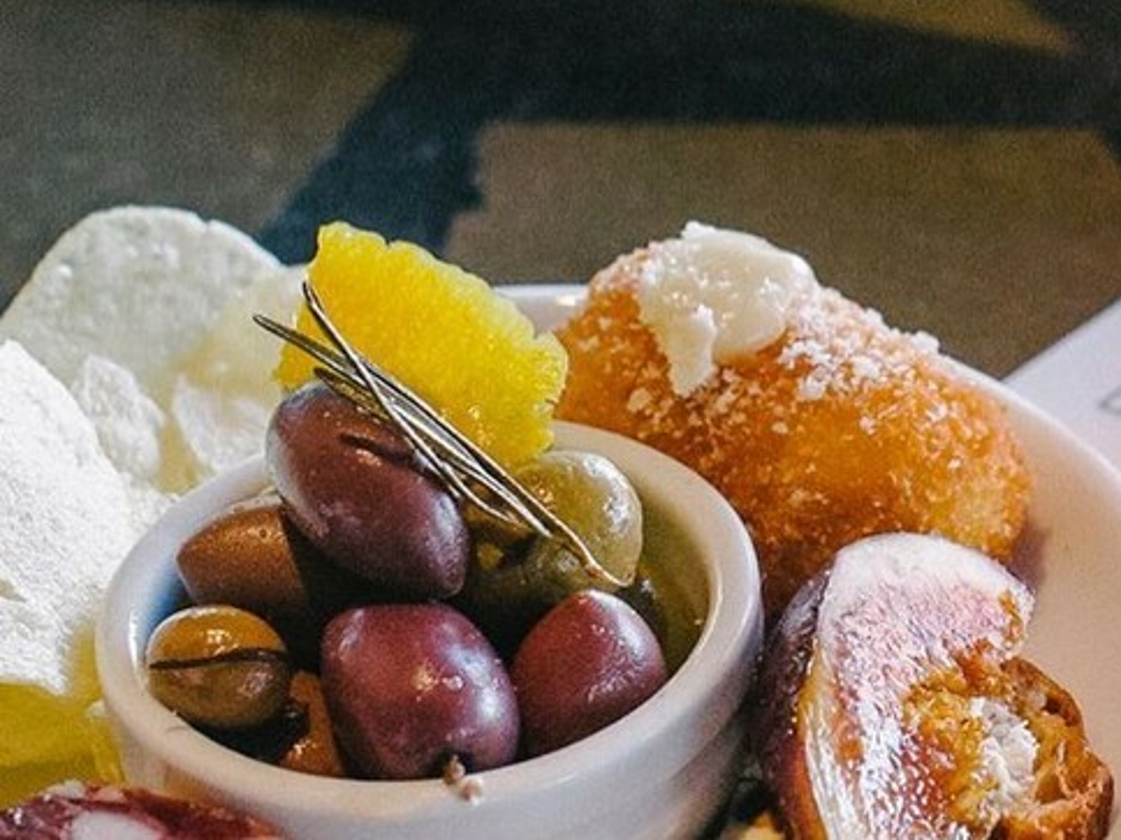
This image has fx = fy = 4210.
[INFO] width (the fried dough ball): 3 centimeters.
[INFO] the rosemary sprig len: 4 centimeters.
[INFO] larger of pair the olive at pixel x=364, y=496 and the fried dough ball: The fried dough ball.
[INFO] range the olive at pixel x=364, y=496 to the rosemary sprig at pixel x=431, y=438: 1 centimeter.
